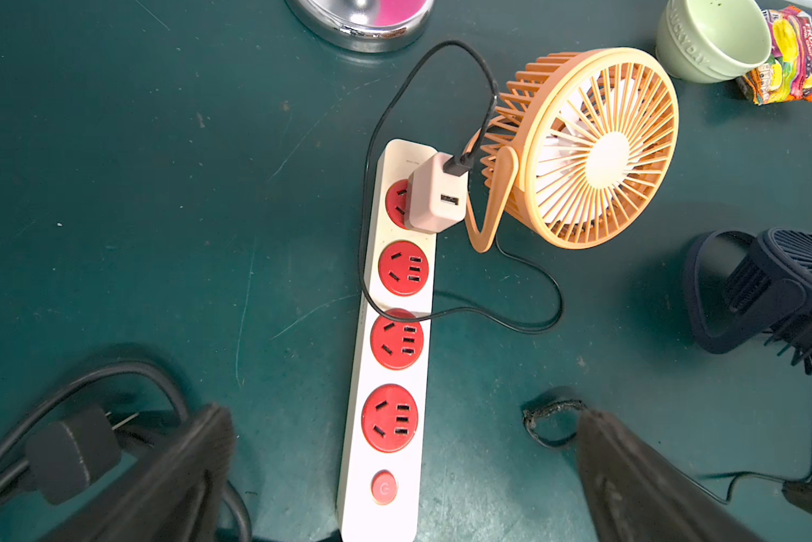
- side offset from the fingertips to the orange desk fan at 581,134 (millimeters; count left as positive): -112
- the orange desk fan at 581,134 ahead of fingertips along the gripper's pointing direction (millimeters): 168
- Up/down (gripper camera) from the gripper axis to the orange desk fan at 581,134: up
